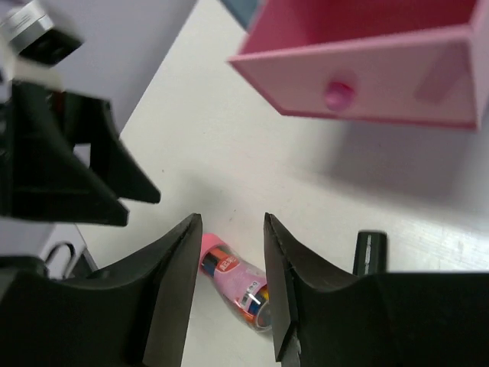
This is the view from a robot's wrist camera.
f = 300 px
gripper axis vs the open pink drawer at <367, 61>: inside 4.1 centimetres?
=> No.
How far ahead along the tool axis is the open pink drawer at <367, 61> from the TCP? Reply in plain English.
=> 6.8 centimetres ahead.
